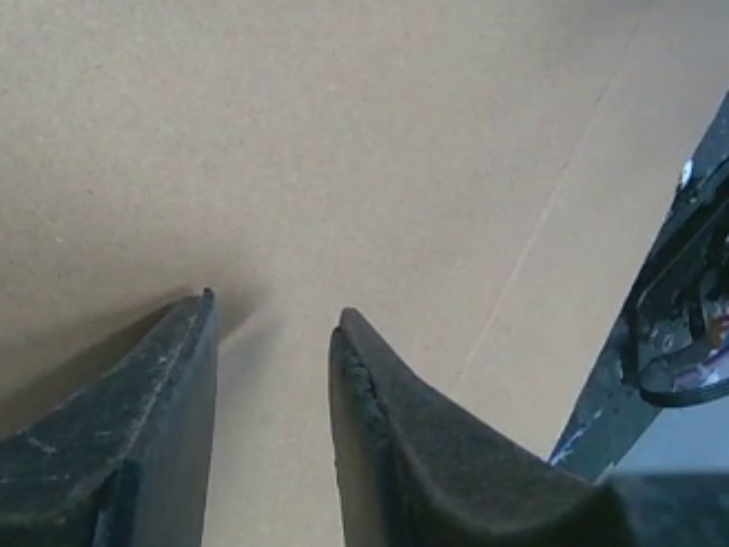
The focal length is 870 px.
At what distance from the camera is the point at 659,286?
1.476 ft

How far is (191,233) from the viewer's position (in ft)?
0.46

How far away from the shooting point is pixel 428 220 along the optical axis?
0.19 meters

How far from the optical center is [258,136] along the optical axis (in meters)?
0.15

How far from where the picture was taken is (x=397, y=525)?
6.7cm

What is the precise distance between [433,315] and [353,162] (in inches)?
1.95

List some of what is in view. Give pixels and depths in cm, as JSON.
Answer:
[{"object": "cardboard", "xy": [142, 9], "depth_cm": 12.2}]

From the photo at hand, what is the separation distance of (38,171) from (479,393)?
0.455ft

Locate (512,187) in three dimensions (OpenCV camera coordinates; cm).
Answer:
(3.5, -2.1, 21.1)

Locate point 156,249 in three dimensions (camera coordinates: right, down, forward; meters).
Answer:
(-0.033, -0.004, 0.136)

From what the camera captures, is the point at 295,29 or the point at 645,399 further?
the point at 645,399

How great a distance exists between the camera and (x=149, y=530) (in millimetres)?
82

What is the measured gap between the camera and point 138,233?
0.13 metres

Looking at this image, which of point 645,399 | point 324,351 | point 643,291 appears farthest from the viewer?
point 645,399

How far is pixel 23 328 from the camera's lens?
123 mm

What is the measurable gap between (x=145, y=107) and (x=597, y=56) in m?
0.14

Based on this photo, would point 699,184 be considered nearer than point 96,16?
No
